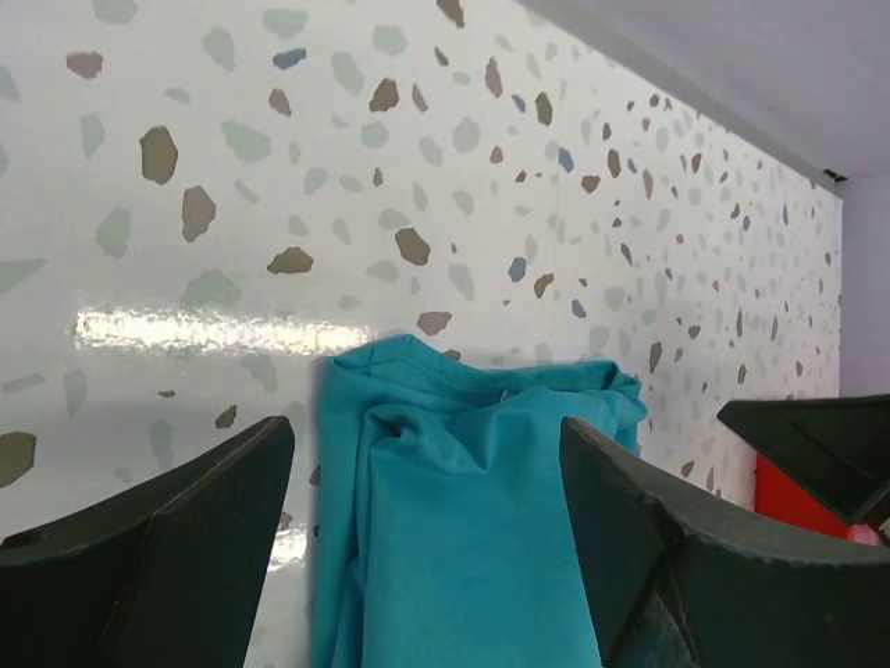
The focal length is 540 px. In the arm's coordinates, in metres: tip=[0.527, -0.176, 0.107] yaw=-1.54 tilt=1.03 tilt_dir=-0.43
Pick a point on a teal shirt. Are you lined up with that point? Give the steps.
Teal shirt: at (473, 517)
Where the gripper would land if it went straight down: (293, 402)
Offset right in the picture ≈ 0.073 m
Offset up in the picture ≈ -0.052 m
Picture right, in the arm's axes = (cos(yaw), sin(yaw)) = (cos(-1.54), sin(-1.54)) = (0.031, -1.000)
Picture up, in the arm's axes = (-sin(yaw), cos(yaw)) = (1.000, 0.031)
Move = offset right * picture right + offset up * picture up = 0.073 * (0.031, -1.000) + (-0.052) * (1.000, 0.031) = (-0.050, -0.075) m
Goal = tip + move = (0.527, -0.176) + (-0.050, -0.075) = (0.477, -0.251) m
Length of the move = sqrt((-0.050)^2 + (-0.075)^2) = 0.090 m
Lined up (within 0.02 m)? 0.090 >= 0.02, so no
